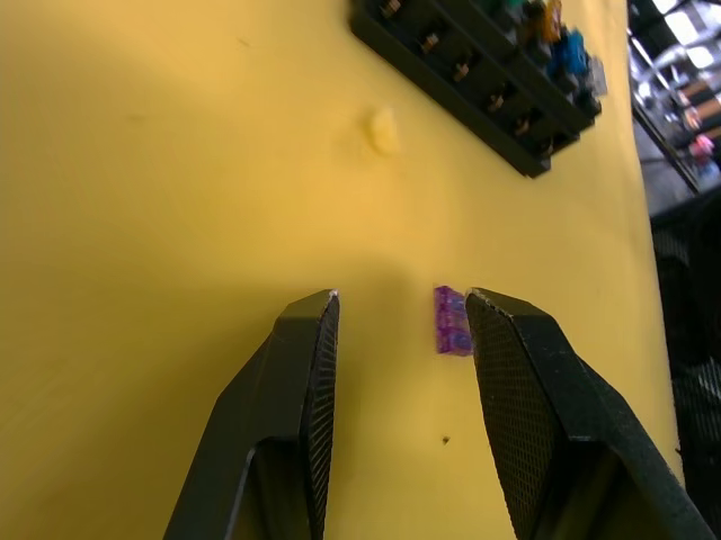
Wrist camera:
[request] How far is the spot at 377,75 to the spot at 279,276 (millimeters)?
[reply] 87
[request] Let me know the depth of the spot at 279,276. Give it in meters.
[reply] 0.097
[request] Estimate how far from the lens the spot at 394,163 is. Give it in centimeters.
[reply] 13.0
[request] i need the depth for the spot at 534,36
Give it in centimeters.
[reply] 14.9
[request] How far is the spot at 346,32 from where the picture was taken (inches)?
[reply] 5.7
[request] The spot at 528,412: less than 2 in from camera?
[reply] No.
